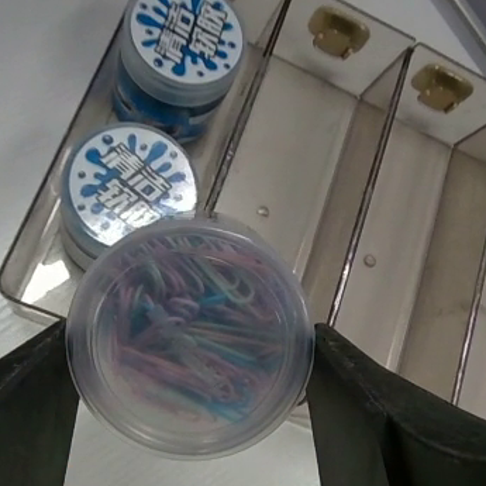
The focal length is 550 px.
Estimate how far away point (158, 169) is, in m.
0.257
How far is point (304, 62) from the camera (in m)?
0.370
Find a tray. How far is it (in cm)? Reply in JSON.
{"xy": [431, 204], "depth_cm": 38.1}
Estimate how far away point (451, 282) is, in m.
0.336
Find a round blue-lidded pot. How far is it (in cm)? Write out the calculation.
Location: (181, 35)
Edges: (122, 38), (234, 78)
Size in the image = sqrt((234 - 122)^2 + (78 - 38)^2) = 119 px
Real size: about 5.9 cm
Distance = focal length * real size / size in the image = 550 * 5.9 / 119 = 27.3 cm
